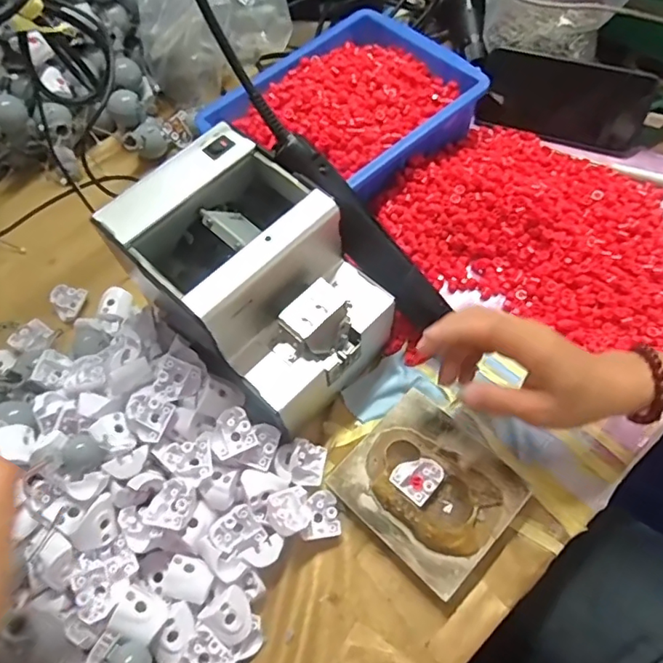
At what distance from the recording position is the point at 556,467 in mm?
410

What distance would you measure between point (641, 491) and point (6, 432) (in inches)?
32.94

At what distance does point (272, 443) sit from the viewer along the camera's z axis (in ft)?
1.280

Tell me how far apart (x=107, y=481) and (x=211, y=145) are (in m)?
0.251

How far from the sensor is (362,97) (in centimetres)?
51.6

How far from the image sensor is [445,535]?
0.364 metres

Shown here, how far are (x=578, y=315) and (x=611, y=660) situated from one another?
27.8cm

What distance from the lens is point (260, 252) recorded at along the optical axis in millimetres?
345

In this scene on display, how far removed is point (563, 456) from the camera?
412 millimetres

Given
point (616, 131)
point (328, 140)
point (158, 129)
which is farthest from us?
point (616, 131)

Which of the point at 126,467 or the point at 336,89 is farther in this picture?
the point at 336,89

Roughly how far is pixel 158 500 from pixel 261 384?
0.109 metres

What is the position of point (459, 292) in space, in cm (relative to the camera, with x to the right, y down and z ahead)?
(11.8, -3.6, 48.9)

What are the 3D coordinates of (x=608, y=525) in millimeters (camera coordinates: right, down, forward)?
(252, 176, 479)

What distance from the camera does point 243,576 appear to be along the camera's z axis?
370 mm

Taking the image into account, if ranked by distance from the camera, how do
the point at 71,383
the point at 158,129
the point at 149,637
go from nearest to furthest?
the point at 149,637 → the point at 71,383 → the point at 158,129

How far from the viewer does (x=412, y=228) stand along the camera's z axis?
1.606 feet

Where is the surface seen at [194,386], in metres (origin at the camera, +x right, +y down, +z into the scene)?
(-0.104, 0.041, 0.397)

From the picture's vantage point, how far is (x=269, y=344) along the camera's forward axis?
38.3 centimetres

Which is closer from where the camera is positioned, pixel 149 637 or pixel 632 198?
pixel 149 637

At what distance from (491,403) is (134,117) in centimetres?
49.9

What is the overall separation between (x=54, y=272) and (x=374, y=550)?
40.6 cm
